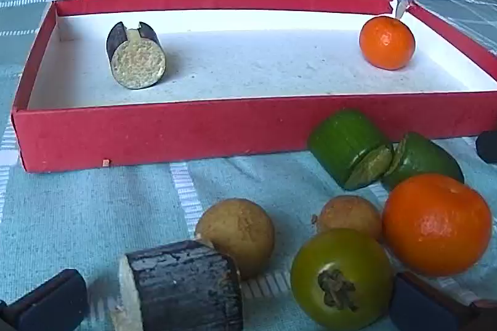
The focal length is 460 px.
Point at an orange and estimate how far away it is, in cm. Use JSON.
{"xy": [434, 221], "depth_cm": 15.7}
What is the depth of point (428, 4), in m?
0.557
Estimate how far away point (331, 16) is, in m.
0.397
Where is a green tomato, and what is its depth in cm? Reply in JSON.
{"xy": [342, 274], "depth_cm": 13.3}
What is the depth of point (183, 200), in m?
0.203
